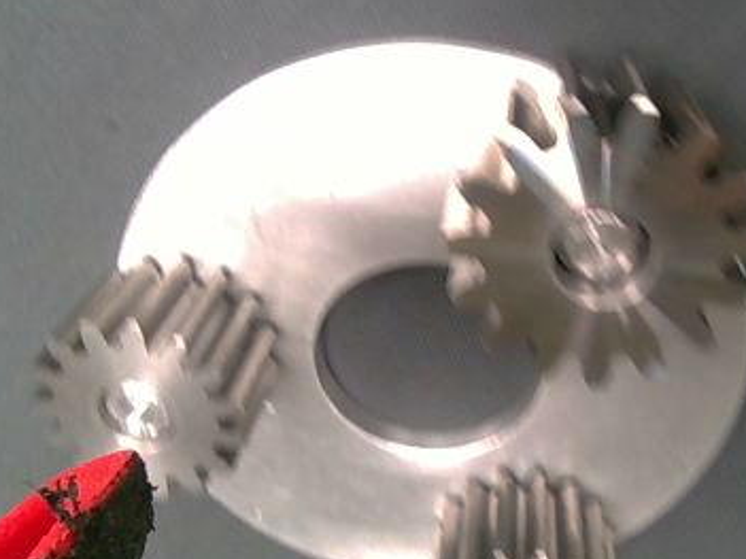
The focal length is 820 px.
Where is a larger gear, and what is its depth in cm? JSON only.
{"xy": [589, 226], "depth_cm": 12.8}
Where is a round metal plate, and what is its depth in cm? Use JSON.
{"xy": [311, 179], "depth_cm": 15.7}
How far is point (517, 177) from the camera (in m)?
0.120
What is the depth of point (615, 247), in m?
0.130
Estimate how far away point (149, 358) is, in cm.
14.6
